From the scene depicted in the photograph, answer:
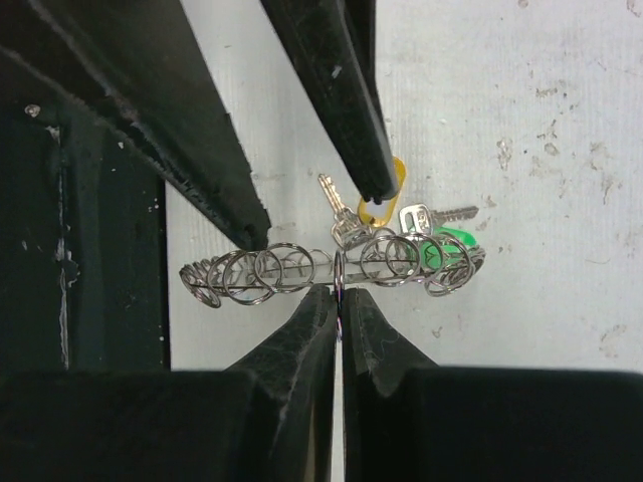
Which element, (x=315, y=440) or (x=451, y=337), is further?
(x=451, y=337)

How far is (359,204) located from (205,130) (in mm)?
203

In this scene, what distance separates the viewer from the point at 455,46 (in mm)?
285

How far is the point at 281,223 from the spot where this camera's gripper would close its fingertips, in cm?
15.0

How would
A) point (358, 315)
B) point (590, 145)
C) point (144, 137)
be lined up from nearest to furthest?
1. point (144, 137)
2. point (358, 315)
3. point (590, 145)

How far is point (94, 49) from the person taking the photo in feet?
0.23

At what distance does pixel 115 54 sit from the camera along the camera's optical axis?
7.4 centimetres

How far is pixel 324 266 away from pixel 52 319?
0.18m

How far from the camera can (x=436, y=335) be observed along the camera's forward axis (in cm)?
29.2

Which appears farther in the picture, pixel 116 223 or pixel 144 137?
pixel 116 223

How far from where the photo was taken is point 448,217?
0.29 meters

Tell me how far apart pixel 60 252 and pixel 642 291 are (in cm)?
39.4

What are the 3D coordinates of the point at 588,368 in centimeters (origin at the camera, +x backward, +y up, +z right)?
(-28.8, -8.8, 18.4)

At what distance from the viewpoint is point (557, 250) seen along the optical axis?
288 mm

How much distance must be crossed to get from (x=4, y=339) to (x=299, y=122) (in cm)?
24.1

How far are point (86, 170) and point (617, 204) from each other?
14.04 inches

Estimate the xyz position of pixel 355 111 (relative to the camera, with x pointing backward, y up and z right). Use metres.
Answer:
(-0.080, 0.024, 0.006)

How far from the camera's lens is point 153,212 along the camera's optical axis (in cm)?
29.3

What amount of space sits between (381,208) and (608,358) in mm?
191

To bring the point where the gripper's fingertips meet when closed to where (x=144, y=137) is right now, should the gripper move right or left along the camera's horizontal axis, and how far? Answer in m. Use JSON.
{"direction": "left", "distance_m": 0.038}

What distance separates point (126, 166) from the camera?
292 millimetres

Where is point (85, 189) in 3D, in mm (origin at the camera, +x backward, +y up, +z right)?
(-292, 34, -153)

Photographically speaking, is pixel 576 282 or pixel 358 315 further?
pixel 576 282

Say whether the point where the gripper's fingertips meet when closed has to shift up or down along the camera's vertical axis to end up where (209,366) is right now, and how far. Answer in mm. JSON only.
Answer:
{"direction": "down", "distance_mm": 65}

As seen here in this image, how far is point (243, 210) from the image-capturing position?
0.10 metres

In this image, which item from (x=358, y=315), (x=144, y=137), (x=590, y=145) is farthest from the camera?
(x=590, y=145)

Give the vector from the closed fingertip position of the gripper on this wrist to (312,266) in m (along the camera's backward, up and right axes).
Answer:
(-0.134, 0.001, -0.011)
